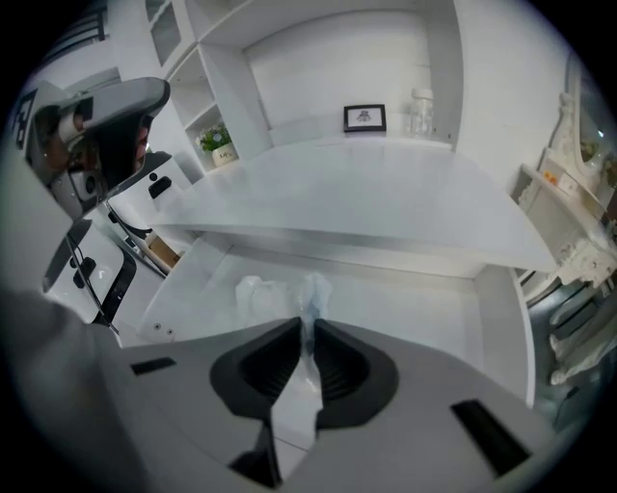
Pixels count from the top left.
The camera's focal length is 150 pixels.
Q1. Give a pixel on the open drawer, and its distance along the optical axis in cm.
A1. (423, 306), 17.6 cm

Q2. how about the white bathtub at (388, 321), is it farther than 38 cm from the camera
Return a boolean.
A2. not visible

